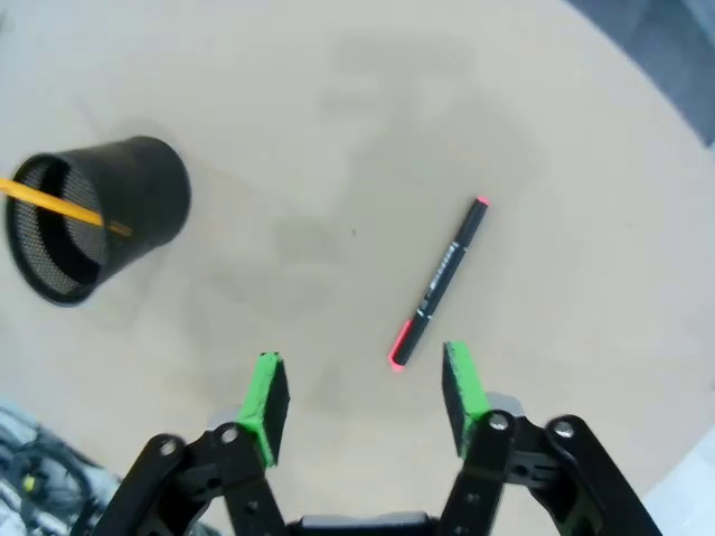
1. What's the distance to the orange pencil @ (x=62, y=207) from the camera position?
Roughly 179 mm from the viewpoint.
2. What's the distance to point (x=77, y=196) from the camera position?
Roughly 211 mm from the viewpoint.
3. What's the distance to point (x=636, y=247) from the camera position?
Roughly 249 mm from the viewpoint.
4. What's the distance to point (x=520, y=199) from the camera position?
Roughly 243 mm from the viewpoint.
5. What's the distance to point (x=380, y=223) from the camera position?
Roughly 254 mm from the viewpoint.
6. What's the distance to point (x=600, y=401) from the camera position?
Roughly 298 mm from the viewpoint.
